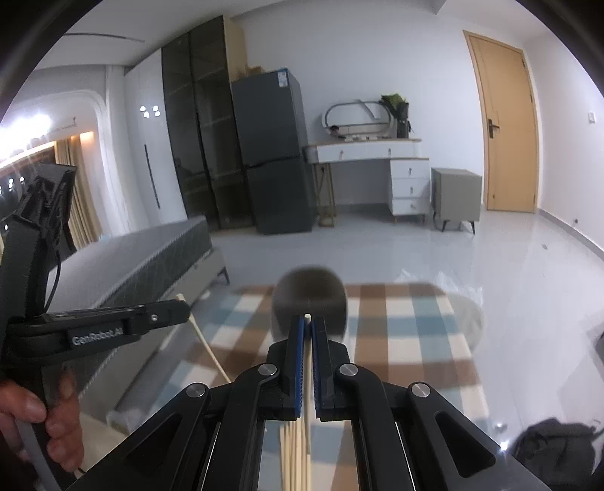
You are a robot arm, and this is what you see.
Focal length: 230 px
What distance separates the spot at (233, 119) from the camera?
~1.78 m

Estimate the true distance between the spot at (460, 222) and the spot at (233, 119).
~2.24 m

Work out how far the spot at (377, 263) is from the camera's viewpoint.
~1.38 m

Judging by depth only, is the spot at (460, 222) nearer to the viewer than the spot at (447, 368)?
no

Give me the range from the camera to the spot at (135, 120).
~1.90 m

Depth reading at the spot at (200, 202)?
~2.19 m

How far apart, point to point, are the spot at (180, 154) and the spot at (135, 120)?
~0.91 m

